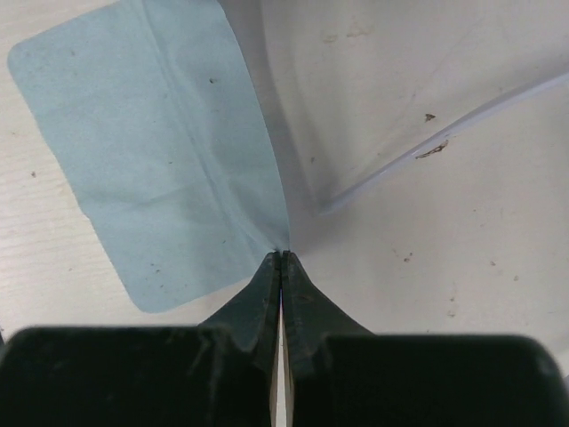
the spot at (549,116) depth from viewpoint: 18.9 cm.
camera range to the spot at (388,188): 19.1 cm.
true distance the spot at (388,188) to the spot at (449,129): 3.9 cm.
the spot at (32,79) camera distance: 17.1 cm.
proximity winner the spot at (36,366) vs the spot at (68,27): The spot at (36,366).
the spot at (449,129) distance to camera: 17.3 cm.
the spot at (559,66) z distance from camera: 18.4 cm.
